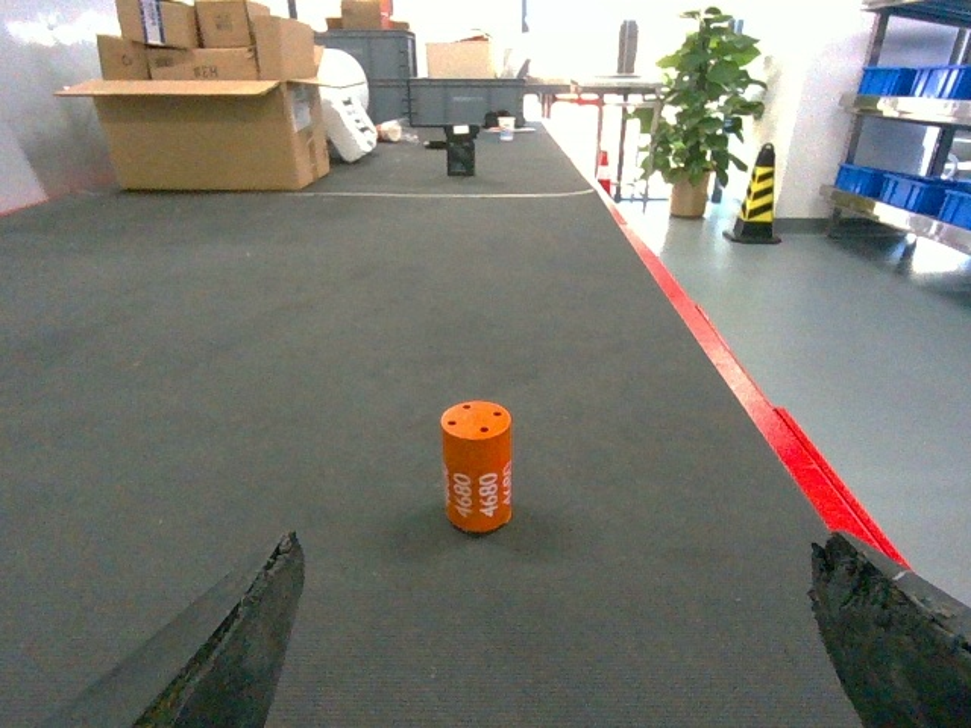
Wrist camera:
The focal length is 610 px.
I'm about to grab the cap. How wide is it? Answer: 4.4 centimetres
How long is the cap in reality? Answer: 8.7 centimetres
